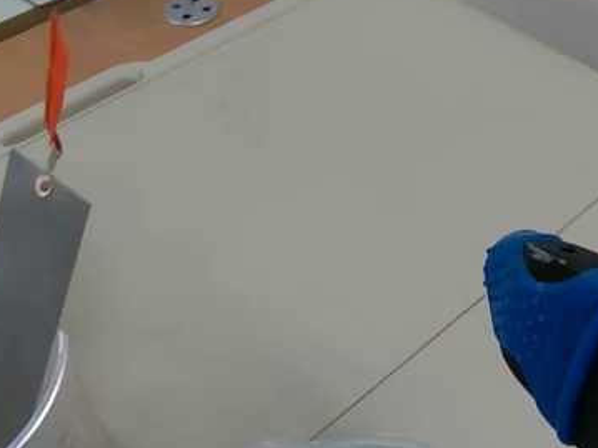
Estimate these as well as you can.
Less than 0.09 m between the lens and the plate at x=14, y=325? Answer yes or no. no
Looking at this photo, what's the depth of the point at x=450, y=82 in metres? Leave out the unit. 0.421
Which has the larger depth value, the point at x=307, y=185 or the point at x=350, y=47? point at x=350, y=47
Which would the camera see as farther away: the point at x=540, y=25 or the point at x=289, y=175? point at x=540, y=25
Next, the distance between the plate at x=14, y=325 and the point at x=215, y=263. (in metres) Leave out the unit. 0.128
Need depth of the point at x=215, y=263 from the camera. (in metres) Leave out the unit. 0.338
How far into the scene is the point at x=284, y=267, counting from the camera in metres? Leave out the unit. 0.335
